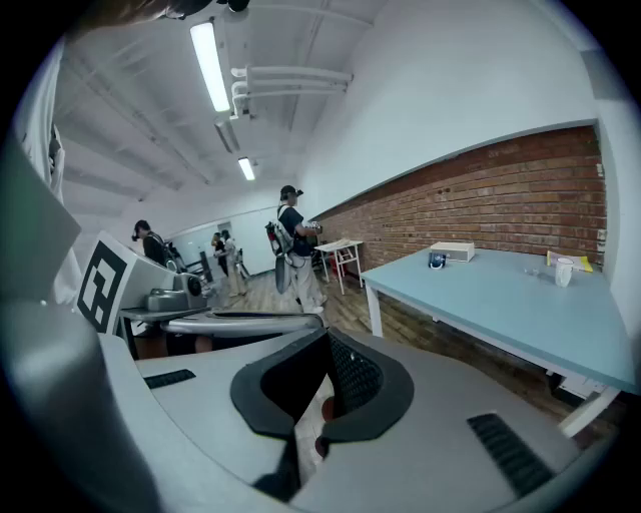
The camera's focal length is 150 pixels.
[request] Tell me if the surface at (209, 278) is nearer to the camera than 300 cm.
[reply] No.
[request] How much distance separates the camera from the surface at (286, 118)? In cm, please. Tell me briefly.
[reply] 207 cm.
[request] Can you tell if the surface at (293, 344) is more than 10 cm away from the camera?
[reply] No.
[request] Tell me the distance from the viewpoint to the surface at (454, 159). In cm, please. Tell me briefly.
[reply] About 78 cm from the camera.
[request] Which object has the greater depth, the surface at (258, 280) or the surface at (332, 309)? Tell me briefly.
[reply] Probably the surface at (258, 280).
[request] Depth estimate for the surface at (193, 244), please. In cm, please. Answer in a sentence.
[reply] That's 395 cm.
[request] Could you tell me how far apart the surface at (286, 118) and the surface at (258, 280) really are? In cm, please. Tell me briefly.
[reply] Around 382 cm, point to point.
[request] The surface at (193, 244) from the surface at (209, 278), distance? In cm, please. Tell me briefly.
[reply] Roughly 119 cm in a straight line.
